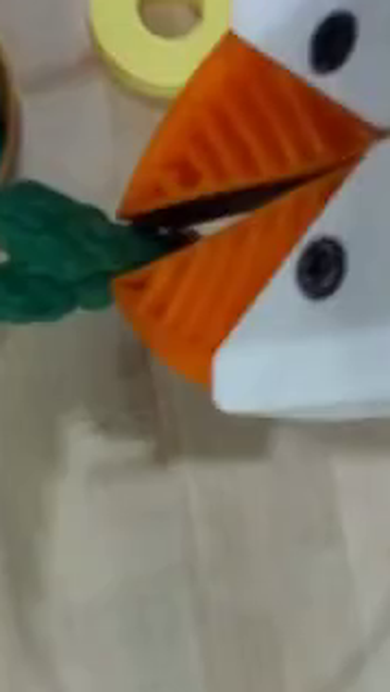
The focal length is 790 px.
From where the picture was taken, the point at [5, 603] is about 0.427 m away.
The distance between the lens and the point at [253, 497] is 0.441 m.
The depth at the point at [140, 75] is 0.453 m.
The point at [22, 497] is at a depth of 0.436 m.
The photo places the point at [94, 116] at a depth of 0.471 m.
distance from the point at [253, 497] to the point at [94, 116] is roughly 0.236 m
